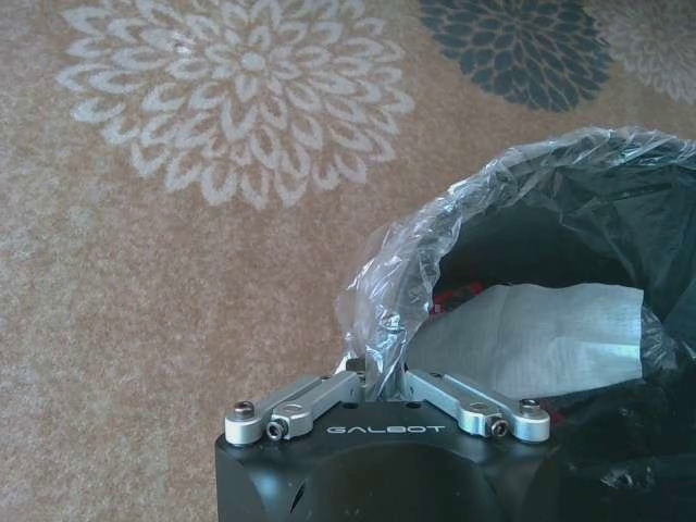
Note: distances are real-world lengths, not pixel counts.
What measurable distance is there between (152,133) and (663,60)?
0.916 metres

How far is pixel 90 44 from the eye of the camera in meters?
0.522

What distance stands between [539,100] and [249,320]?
0.576 metres

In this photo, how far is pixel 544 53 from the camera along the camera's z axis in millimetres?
731

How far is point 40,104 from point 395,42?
0.480 meters

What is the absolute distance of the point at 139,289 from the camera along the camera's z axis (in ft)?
1.436

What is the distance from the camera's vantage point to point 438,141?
0.605 meters

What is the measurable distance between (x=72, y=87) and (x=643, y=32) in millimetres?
984

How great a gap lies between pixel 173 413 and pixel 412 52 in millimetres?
592

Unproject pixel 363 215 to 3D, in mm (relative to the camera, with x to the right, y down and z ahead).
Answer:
(17, -64, 534)

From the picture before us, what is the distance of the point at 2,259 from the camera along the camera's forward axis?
0.416 m

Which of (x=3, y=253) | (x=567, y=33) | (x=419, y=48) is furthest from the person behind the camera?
(x=567, y=33)

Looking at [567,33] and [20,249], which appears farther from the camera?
[567,33]

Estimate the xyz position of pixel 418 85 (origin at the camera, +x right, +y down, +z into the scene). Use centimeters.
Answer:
(10.1, -27.0, 63.3)

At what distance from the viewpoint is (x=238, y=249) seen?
47.9cm

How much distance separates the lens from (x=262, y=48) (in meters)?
0.586

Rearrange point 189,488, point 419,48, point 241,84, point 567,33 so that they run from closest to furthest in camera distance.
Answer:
point 189,488 < point 241,84 < point 419,48 < point 567,33

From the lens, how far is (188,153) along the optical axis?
50.4cm

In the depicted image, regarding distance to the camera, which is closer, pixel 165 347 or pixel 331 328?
pixel 165 347

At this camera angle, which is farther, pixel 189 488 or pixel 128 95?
pixel 128 95

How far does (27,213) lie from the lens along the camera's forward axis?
0.436m

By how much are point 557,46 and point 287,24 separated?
1.561 feet

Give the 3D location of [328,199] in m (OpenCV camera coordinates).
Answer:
(-0.026, -0.083, 0.530)
